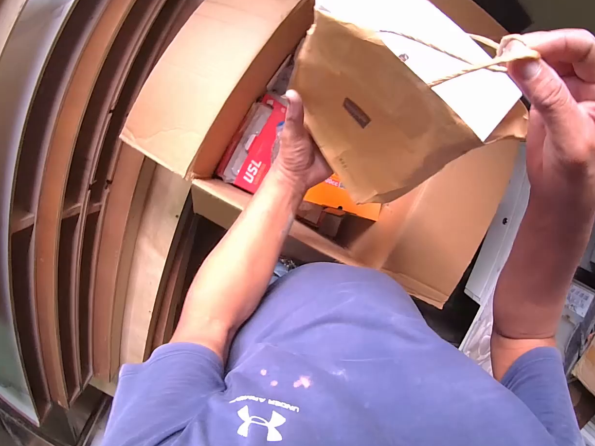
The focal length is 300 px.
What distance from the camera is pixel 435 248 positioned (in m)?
0.547

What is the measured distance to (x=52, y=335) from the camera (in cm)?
47.8

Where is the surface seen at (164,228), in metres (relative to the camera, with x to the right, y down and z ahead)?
(-0.375, 0.014, 0.786)

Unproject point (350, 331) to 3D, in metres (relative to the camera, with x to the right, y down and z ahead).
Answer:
(0.058, 0.119, 0.309)

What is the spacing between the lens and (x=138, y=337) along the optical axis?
824 millimetres

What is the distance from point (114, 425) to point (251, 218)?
0.971 feet

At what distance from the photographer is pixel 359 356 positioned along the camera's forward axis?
10.98 inches

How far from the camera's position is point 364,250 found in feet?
2.053

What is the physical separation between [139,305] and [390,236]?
2.478 ft

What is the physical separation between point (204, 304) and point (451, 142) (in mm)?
315

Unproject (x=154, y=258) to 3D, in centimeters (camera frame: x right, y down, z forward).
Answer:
(-42.0, 10.3, 80.2)

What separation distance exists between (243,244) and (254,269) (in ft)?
0.119

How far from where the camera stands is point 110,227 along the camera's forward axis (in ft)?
2.202

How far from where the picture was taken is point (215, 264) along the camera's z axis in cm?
36.5

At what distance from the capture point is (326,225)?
80.4 cm

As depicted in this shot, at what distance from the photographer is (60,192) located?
17.32 inches

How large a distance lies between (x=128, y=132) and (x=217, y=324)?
0.399 m
